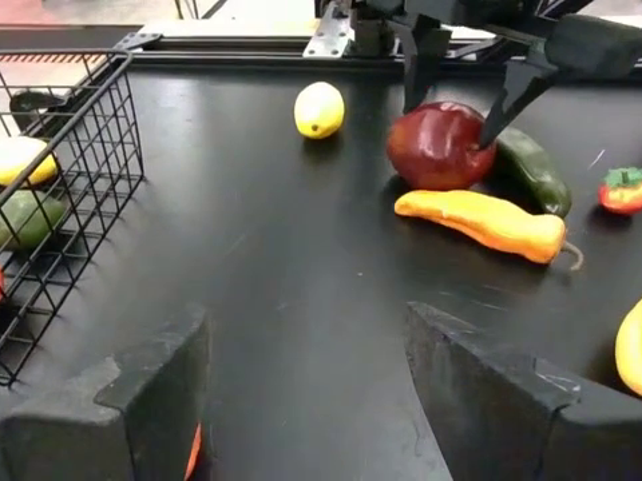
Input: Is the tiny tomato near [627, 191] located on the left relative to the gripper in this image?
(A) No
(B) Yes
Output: A
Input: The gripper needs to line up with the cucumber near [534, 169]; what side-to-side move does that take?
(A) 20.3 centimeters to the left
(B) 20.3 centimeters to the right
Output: B
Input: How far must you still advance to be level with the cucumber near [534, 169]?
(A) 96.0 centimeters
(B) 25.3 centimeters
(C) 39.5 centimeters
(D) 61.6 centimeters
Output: B
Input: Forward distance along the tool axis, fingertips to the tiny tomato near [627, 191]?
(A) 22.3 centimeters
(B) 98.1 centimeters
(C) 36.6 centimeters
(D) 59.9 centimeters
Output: A
